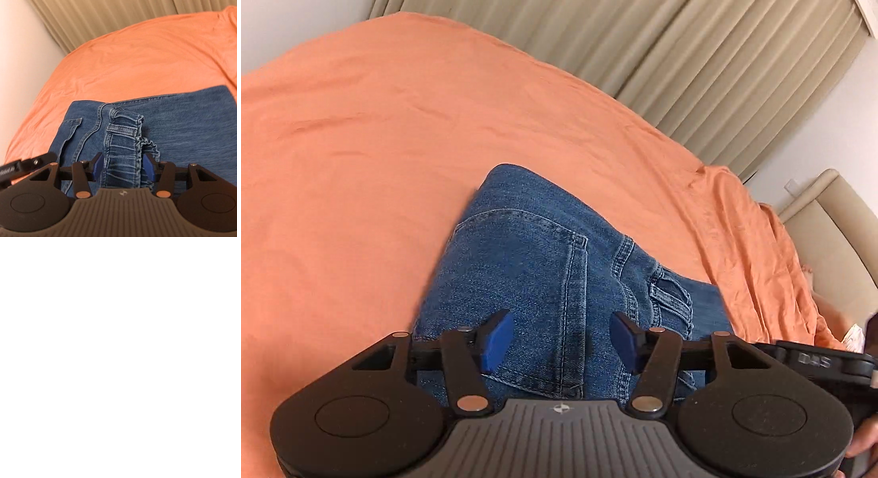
Input: Would you say pixel (47, 71) lies more than 0.6 meters from where the camera is?
Output: Yep
Input: Would you say the orange bedspread at (143, 60) lies more than 0.3 meters from where the camera is?
Output: Yep
Input: Would you say pixel (190, 66) lies more than 0.2 meters from where the camera is?
Output: Yep
Input: Would you say pixel (119, 92) lies more than 0.2 meters from where the camera is?
Output: Yep
Input: Would you say pixel (220, 140) lies more than 0.3 meters from where the camera is?
Output: Nope
Input: Would you say pixel (178, 78) lies more than 0.2 meters from where the camera is?
Output: Yep
Input: Which is the closer of the two, pixel (218, 66) or pixel (52, 18)?
Output: pixel (218, 66)
